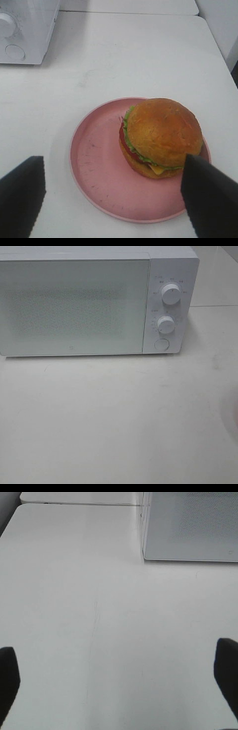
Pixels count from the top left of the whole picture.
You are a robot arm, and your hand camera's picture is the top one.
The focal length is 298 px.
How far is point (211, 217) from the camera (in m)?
0.094
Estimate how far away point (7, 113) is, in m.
0.438
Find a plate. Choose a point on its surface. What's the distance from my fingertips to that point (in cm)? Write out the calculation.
Where the fingertips would meet: at (120, 192), depth ≈ 12.0 cm
Plate: at (99, 173), depth ≈ 35.8 cm
Forward = object depth − fingertip depth = 35.8 − 12.0 = 23.8 cm
Right of the fingertips ≈ -2.1 cm
Down from the fingertips ≈ 3.7 cm
Total distance = √(forward² + right² + down²) = √(23.8² + (-2.1)² + 3.7²) = 24.2 cm
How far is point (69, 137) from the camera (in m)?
0.411
